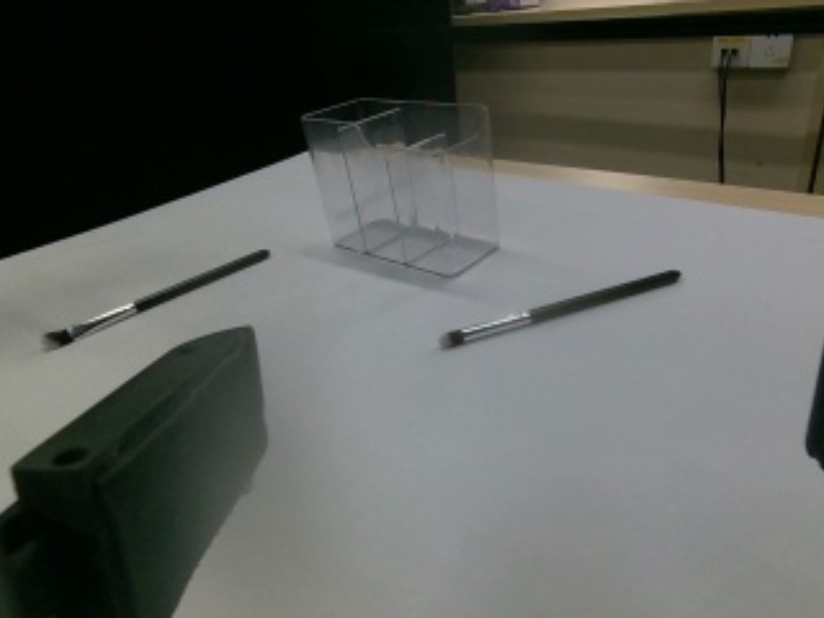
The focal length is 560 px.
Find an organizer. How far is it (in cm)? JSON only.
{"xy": [397, 150], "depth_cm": 34.5}
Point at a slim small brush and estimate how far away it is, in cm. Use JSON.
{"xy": [83, 328], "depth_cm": 36.2}
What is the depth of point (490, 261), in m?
0.39
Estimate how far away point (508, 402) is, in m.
0.26
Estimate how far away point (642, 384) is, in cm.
26.4
